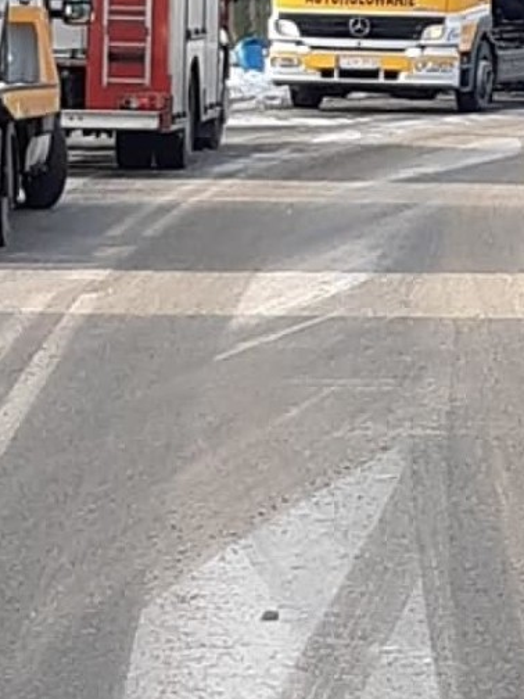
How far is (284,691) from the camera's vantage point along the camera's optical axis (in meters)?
6.18

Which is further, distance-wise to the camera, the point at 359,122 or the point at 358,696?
the point at 359,122

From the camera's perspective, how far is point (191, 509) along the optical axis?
8.12 m

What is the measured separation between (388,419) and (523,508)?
1583mm

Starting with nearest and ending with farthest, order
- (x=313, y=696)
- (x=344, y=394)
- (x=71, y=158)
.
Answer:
1. (x=313, y=696)
2. (x=344, y=394)
3. (x=71, y=158)

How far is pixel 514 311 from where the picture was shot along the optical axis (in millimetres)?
12855

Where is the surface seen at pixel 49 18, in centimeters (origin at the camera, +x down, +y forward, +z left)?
(-241, 1835, 155)

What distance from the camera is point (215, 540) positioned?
772 centimetres

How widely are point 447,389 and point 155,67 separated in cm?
1120

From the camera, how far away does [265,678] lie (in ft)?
20.6

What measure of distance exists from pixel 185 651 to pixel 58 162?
468 inches

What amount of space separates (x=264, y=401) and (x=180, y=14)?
12174mm

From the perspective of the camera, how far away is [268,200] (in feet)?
61.0

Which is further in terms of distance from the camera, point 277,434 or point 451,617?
point 277,434

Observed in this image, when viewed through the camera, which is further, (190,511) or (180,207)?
(180,207)

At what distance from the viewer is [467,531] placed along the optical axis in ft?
25.8

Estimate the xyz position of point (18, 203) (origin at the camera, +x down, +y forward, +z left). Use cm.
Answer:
(-107, 1843, 178)

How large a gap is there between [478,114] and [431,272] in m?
17.3

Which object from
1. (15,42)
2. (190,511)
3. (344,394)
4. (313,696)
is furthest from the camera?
(15,42)

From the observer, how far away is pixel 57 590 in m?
7.13

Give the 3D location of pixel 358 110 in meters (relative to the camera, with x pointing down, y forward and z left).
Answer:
(-3.07, 32.50, -1.23)

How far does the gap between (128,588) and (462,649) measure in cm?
106

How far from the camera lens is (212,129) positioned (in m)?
24.2
